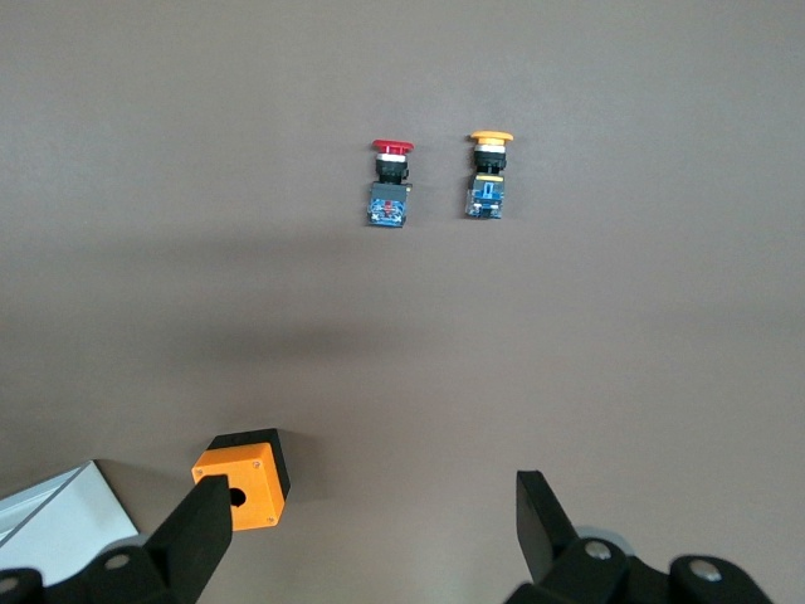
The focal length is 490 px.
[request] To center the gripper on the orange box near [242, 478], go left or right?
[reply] The answer is left.
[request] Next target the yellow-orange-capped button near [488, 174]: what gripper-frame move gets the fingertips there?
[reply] 3.5 inches right, 5.7 inches up and 11.5 inches forward.
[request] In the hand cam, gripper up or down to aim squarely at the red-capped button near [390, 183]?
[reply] The gripper should go up.
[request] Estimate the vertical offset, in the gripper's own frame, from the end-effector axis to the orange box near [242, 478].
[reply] It's 5.9 inches down.
